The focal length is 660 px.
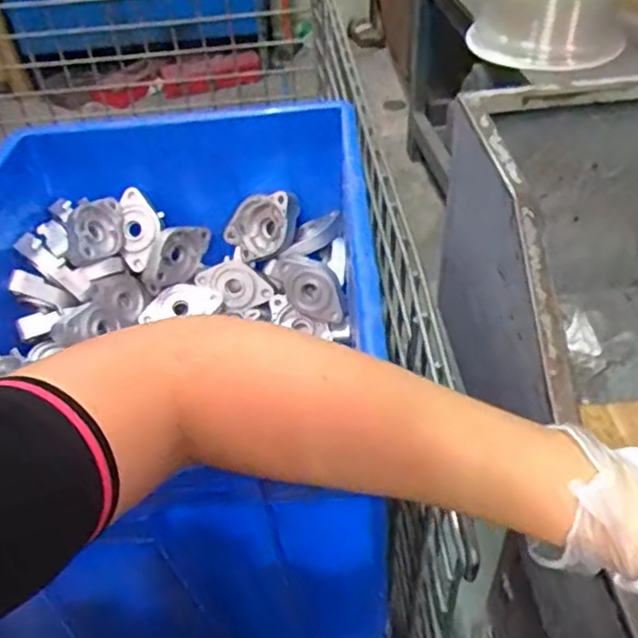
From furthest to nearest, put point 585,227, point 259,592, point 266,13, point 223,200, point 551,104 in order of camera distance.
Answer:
point 266,13
point 223,200
point 585,227
point 551,104
point 259,592

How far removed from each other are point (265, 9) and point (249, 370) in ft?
3.19

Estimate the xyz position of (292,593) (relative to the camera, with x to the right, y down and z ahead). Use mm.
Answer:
(-21, 210, 508)

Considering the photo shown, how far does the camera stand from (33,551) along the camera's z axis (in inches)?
10.89

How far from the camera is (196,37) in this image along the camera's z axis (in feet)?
3.69

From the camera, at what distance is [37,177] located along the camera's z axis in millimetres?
789

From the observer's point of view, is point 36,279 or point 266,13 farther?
point 266,13

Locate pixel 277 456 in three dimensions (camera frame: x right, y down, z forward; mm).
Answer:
(-20, 67, 320)

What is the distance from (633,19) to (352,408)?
141.8cm

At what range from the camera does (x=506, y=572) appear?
3.060 ft

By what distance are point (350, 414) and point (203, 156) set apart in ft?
1.86

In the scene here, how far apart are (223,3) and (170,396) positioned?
94.5 cm

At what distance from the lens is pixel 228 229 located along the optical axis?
0.83 metres

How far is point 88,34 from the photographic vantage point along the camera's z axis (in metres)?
1.07

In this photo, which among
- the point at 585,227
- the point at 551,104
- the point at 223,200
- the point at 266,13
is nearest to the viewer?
the point at 551,104

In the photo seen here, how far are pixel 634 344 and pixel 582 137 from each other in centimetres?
22.1

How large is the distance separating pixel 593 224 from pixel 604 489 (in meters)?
0.47

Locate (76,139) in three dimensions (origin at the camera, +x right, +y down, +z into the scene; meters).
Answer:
(-0.283, -0.209, 0.771)

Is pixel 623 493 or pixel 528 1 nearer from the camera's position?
pixel 623 493

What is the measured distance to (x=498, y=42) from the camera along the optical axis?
4.525ft

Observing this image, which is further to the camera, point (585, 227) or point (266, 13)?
point (266, 13)

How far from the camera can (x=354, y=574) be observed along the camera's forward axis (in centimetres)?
48.9

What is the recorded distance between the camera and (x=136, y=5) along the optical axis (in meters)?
1.03
